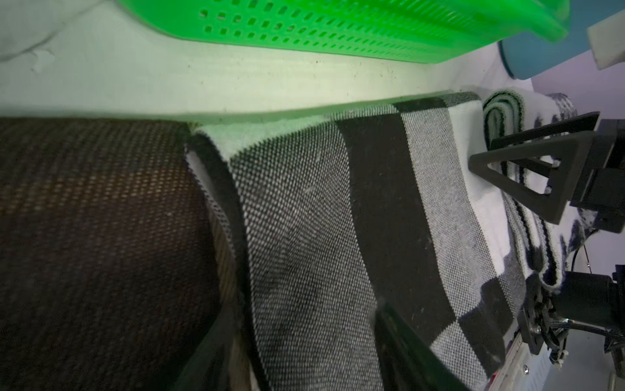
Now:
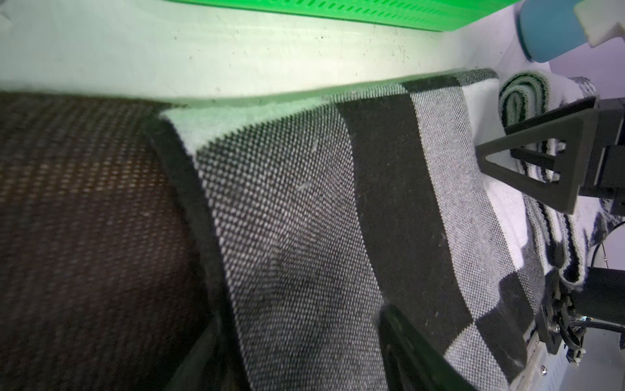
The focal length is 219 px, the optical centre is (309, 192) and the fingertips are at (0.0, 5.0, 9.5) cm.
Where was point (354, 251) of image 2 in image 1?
[348, 249]
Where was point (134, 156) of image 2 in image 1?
[160, 167]
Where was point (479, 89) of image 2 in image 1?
[463, 110]
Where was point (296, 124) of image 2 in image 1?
[303, 138]
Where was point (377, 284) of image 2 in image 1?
[368, 278]
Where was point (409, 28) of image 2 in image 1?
[397, 60]
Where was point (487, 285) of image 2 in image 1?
[469, 287]
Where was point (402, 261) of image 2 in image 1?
[391, 260]
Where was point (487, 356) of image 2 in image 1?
[468, 351]
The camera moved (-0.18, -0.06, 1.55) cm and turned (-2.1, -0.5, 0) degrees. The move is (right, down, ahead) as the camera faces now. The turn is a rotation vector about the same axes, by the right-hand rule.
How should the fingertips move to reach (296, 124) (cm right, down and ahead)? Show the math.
Match in image 1: (303, 138)
Lens distortion: small
Without the rotation = (303, 138) rotated by (2.1, 0.5, 0) degrees = (305, 129)
Parallax in x = 305 - 296 = 9 px, too small to triangulate
Depth by eye ≈ 10.3 cm
Right of the camera ≈ -0.6 cm
Down from the camera ≈ -3.0 cm
From the fingertips = (right, down, depth) - fingertips = (-0.6, -3.0, 10.3) - (0.0, 5.0, 9.5) = (-0.6, -8.0, 0.8) cm
Is that point where the fingertips would close? no
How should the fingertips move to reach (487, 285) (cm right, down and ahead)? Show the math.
Match in image 1: (469, 287)
Lens distortion: small
Without the rotation = (469, 287) rotated by (2.1, 0.5, 0) degrees = (470, 278)
Parallax in x = 470 - 487 = -17 px
Pixels from centre = 470 - 309 = 161 px
Depth = (focal length * move right - pixels from centre * move ahead) / parallax = (219 * (-0.18) - 161 * 1.55) / (-17) = (-39.42 - 249.55) / (-17) = -288.97 / (-17) = 17.0 cm
Right of the camera ≈ 13.9 cm
Down from the camera ≈ 6.8 cm
From the fingertips = (right, down, depth) - fingertips = (13.9, 6.8, 17.0) - (0.0, 5.0, 9.5) = (13.9, 1.8, 7.5) cm
Is that point where the fingertips would close? no
